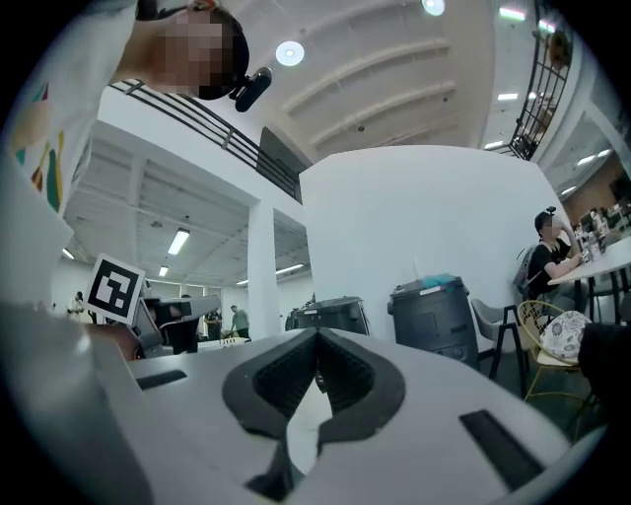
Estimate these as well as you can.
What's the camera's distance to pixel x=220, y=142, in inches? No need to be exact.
64 in.

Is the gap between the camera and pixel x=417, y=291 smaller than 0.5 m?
No.

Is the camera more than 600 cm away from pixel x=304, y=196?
No.

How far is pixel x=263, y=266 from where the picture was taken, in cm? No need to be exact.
153 cm.

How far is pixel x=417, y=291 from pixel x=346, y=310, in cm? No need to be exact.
57 cm.

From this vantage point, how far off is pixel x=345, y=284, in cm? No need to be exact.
201 cm.

